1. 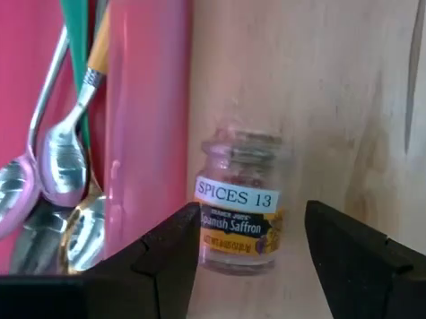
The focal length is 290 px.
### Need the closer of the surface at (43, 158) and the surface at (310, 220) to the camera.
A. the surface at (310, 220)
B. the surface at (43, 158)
A

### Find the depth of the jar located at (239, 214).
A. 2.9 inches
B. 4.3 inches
B

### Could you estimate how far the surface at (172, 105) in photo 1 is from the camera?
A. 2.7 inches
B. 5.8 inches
B

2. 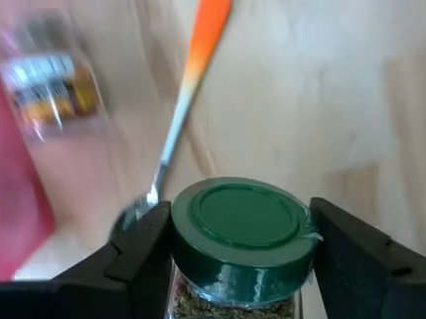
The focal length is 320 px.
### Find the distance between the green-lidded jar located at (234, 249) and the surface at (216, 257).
0.2 inches.

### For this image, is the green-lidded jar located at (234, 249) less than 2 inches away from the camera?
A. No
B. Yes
A

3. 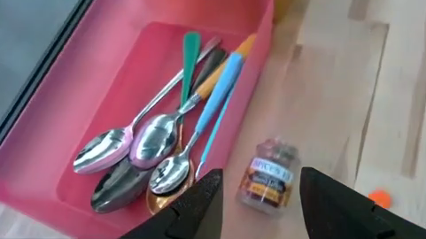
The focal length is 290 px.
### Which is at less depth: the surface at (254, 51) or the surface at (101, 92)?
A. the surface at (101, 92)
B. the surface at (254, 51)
B

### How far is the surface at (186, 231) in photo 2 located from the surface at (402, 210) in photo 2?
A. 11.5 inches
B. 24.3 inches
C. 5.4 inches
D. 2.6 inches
C

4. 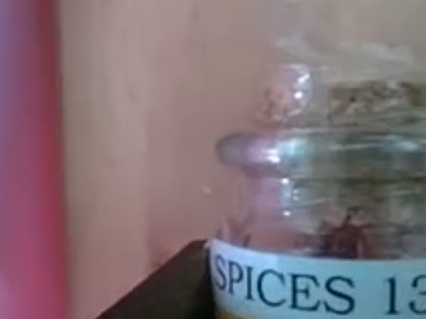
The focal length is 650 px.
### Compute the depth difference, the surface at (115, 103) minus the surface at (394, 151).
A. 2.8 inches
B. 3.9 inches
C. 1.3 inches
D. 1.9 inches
D

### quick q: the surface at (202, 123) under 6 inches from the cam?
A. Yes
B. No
A

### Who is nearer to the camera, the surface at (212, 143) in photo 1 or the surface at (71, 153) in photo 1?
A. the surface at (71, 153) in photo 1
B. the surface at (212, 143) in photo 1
B

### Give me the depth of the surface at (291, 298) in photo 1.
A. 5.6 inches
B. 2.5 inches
A

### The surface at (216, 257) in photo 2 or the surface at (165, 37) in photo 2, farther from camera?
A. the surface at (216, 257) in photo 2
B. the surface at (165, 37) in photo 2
B

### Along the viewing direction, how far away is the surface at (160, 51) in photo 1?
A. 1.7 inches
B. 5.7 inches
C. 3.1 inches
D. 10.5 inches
B

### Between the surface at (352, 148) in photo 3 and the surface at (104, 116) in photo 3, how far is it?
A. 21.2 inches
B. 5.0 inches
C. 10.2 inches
C

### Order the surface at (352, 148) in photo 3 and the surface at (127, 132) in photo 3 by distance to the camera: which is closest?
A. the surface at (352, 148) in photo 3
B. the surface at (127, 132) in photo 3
A

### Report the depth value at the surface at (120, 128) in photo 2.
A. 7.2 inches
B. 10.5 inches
A

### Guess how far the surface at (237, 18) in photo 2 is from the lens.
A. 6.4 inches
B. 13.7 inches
A

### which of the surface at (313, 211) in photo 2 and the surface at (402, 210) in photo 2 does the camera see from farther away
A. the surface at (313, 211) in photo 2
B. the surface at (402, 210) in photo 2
B

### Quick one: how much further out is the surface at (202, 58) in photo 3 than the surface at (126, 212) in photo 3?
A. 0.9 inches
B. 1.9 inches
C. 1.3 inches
B

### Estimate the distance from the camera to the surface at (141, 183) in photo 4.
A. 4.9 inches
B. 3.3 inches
A

